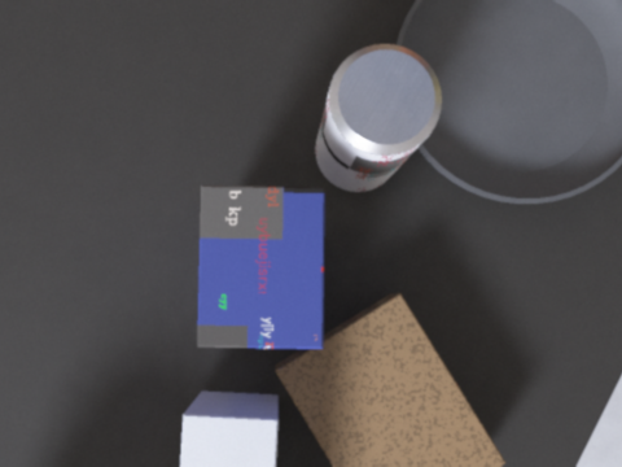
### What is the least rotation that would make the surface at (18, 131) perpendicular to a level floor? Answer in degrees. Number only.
90

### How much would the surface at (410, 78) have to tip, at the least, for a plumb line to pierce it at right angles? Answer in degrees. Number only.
0

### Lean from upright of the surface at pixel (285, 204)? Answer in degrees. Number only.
90

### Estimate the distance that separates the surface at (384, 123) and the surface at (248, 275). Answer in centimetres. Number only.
9

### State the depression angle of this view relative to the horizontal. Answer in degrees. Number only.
85

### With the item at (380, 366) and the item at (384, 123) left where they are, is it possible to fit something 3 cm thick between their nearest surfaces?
Yes

